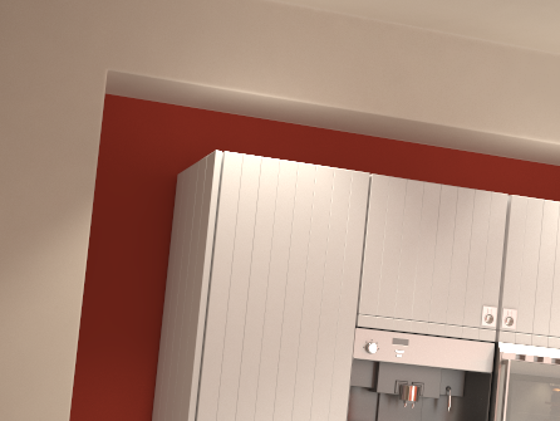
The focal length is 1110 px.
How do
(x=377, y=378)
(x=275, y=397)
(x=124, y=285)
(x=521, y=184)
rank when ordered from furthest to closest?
(x=521, y=184), (x=124, y=285), (x=377, y=378), (x=275, y=397)

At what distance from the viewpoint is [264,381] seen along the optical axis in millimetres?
4343

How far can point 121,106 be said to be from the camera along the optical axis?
5.03m

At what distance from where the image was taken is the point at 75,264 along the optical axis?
14.7ft

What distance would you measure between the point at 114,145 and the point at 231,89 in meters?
0.63

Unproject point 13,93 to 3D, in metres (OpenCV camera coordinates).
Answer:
(-1.07, -0.47, 4.47)

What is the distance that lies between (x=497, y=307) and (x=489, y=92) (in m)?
1.02

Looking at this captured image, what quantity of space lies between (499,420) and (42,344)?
1.90 metres

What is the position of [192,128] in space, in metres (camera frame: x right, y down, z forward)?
(-0.40, -0.37, 5.12)

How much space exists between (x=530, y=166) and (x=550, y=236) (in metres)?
0.91

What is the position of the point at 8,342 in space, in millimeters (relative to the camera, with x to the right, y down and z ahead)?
(-1081, 523, 4357)

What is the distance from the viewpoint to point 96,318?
4897 millimetres

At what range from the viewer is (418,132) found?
5.22 meters

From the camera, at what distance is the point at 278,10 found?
4.84m

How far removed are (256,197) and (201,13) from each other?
0.87 meters

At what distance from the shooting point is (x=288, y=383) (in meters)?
4.37

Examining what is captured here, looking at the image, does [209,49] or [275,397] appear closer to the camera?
[275,397]

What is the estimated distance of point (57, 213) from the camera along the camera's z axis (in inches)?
176

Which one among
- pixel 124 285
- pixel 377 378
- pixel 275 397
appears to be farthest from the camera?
pixel 124 285

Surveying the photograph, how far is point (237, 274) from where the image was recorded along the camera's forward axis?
4357mm

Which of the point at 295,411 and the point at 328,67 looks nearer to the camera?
the point at 295,411

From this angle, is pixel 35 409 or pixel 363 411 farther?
pixel 363 411

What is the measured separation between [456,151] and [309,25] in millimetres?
1092
